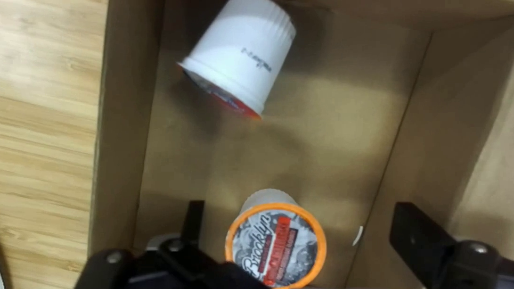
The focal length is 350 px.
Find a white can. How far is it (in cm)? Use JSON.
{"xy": [233, 62], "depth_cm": 14.5}
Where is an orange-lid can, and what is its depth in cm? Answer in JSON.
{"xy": [275, 237], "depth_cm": 17.0}
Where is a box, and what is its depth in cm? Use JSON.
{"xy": [398, 123], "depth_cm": 19.8}
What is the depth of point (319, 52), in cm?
18.9
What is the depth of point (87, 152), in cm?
21.0
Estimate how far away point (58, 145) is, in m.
0.209
